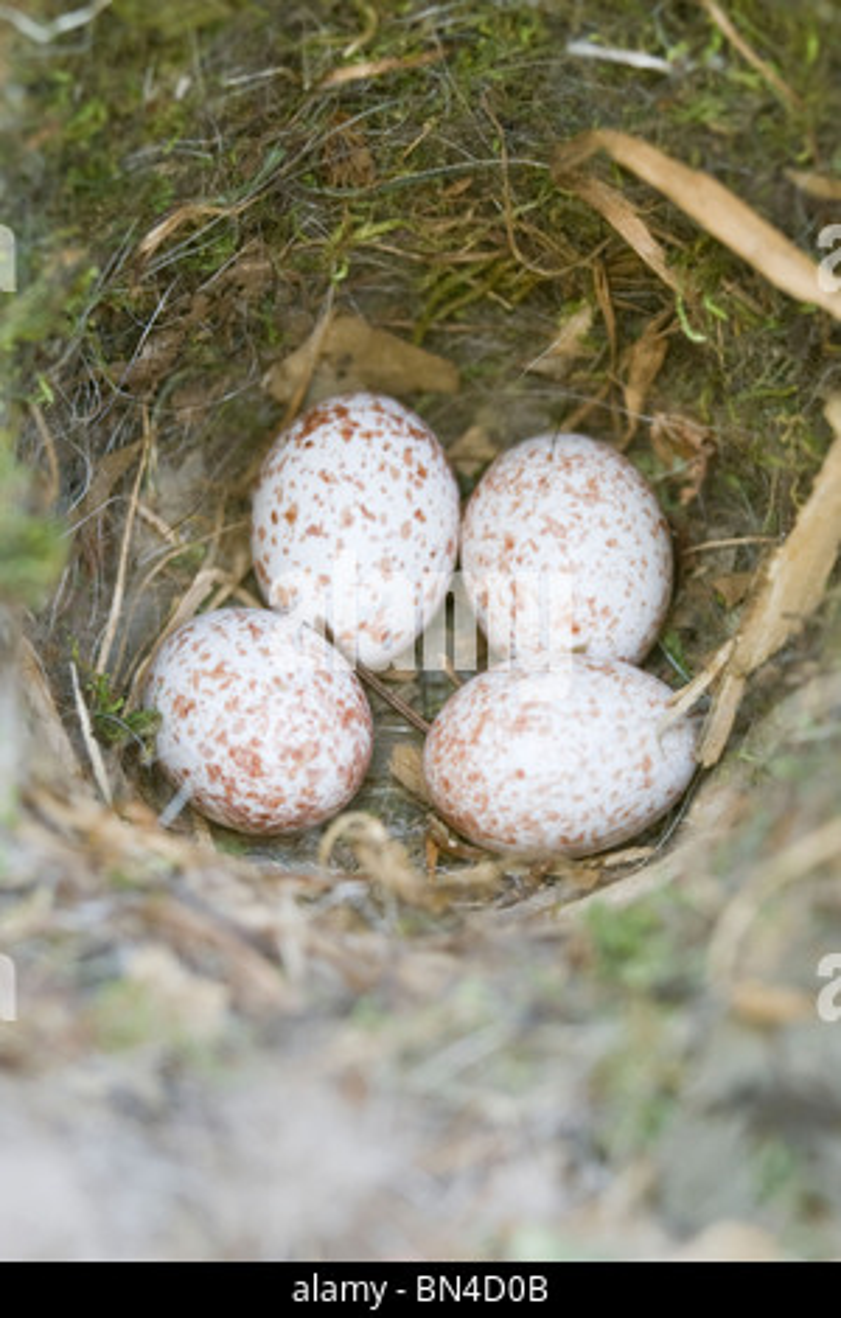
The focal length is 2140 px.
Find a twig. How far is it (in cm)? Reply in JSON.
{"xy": [124, 553], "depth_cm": 12.6}
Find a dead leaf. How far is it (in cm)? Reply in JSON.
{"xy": [360, 365], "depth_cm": 13.3}
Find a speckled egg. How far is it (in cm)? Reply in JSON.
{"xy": [357, 525], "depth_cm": 12.3}
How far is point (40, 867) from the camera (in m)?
0.102
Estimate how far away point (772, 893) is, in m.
0.099
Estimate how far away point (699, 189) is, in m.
0.115
